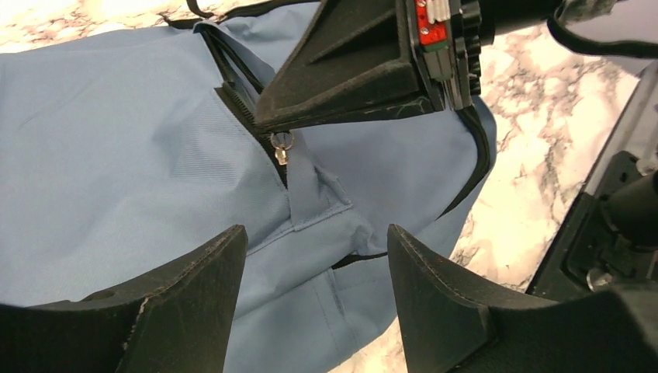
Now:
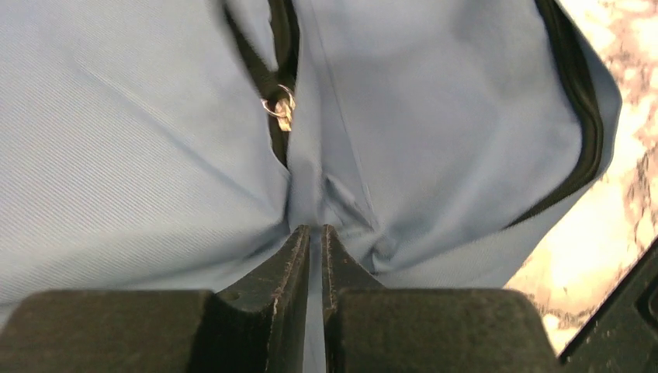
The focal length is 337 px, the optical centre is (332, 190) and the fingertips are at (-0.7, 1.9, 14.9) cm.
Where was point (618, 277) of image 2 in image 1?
[544, 248]
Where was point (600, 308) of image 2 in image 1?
[535, 275]
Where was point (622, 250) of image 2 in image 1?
[544, 229]
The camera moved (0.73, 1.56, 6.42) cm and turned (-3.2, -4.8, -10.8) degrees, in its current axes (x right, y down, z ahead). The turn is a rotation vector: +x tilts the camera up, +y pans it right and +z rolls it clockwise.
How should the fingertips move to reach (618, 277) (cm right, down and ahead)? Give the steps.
In image 1: (544, 248)
Lens distortion: small
With the camera's turn undone = (544, 248) rotated by (3.2, 4.8, 10.8) degrees = (569, 275)
Shift in x = 569 - 618 = -49 px
Pixels from centre = 569 - 332 = 237 px
Depth = (focal length × move right - pixels from centre × move ahead) / shift = (337 × 0.73 - 237 × 6.42) / (-49) = (246.01 - 1521.54) / (-49) = -1275.53 / (-49) = 26.0 cm
Right of the camera ≈ 22.4 cm
Down from the camera ≈ 6.8 cm
Offset = (right, down, depth) - fingertips = (22.4, 6.8, 26.0) - (-0.7, 1.9, 14.9) = (23.1, 4.9, 11.1) cm
Between the fingers? no
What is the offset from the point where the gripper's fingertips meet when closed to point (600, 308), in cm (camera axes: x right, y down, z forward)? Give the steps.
In image 1: (535, 275)
Lens distortion: small
With the camera's turn undone = (535, 275) rotated by (3.2, 4.8, 10.8) degrees = (553, 300)
Shift in x = 553 - 600 = -47 px
Pixels from centre = 553 - 332 = 221 px
Depth = (focal length × move right - pixels from centre × move ahead) / shift = (337 × 0.73 - 221 × 6.42) / (-47) = (246.01 - 1418.82) / (-47) = -1172.81 / (-47) = 25.0 cm
Right of the camera ≈ 20.3 cm
Down from the camera ≈ 8.9 cm
Offset = (right, down, depth) - fingertips = (20.3, 8.9, 25.0) - (-0.7, 1.9, 14.9) = (21.0, 7.0, 10.1) cm
Between the fingers? no
